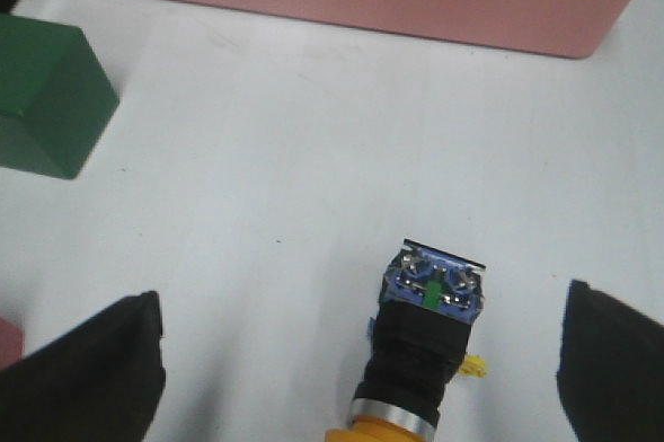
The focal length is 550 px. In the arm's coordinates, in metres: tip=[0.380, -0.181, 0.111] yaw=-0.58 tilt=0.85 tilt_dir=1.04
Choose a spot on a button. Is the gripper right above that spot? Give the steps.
Button: at (416, 378)
Going straight down, the gripper lands at: (359, 410)
Gap right in the picture ≈ 0.019 m
Gap up in the picture ≈ 0.010 m
Picture right, in the arm's axes = (cos(yaw), sin(yaw)) = (cos(-0.58), sin(-0.58)) = (0.836, -0.548)
Picture up, in the arm's axes = (-sin(yaw), cos(yaw)) = (0.548, 0.836)
Move = gap right * picture right + gap up * picture up = 0.019 * (0.836, -0.548) + 0.010 * (0.548, 0.836) = (0.021, -0.002) m
Target = tip + move = (0.380, -0.181) + (0.021, -0.002) = (0.401, -0.183) m
Length of the move = sqrt(0.021^2 + (-0.002)^2) = 0.021 m
Lined up (within 0.02 m)? 0.021 >= 0.02, so no
